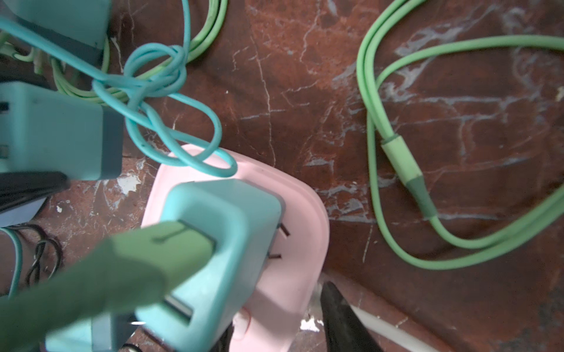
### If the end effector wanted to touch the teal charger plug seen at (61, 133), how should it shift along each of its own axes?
Left by 101 mm / up by 62 mm / forward by 34 mm

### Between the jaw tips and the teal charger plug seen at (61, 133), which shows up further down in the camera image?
The jaw tips

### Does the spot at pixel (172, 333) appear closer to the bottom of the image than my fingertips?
Yes

